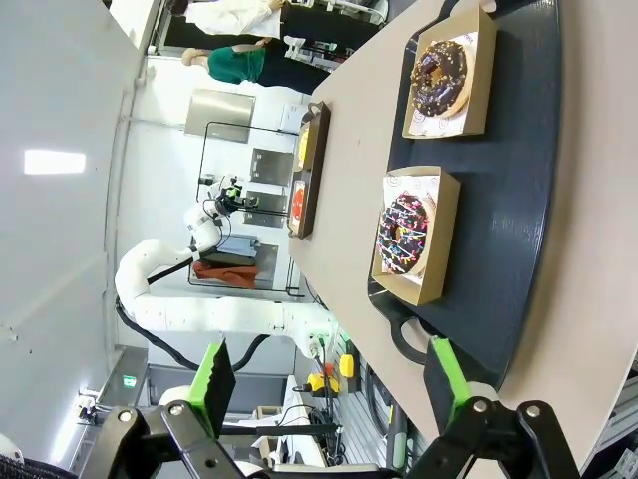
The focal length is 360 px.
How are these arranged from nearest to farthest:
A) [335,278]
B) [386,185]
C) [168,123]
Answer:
[386,185] → [335,278] → [168,123]

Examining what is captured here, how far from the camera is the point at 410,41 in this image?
44.2 centimetres

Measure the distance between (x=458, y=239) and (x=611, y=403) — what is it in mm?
223

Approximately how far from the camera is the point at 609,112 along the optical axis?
0.19 meters

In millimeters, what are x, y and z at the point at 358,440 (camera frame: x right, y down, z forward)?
(91, 505, 856)

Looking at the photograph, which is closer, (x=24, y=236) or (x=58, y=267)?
(x=24, y=236)

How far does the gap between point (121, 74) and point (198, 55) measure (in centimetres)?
130.6

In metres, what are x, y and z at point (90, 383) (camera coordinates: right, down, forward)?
(-2.625, 1.527, 3.278)

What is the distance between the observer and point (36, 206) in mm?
2068

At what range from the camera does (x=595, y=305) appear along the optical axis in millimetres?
196

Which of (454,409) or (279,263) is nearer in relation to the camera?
(454,409)

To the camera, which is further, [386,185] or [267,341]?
[267,341]

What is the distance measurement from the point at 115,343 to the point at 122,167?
230.7 cm

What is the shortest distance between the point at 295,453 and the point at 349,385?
48.6cm

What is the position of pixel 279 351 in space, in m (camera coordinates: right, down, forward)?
(-0.587, 1.380, 4.653)

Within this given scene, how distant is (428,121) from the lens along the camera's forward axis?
385 mm

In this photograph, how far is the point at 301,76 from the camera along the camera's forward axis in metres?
2.78

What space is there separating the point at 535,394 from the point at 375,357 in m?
0.30

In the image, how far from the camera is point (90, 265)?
3.27 metres

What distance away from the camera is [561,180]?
23.4 centimetres

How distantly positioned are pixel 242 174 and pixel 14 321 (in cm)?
298.6

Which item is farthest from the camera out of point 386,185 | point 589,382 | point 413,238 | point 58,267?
point 58,267

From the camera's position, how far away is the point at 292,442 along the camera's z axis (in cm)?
121.2
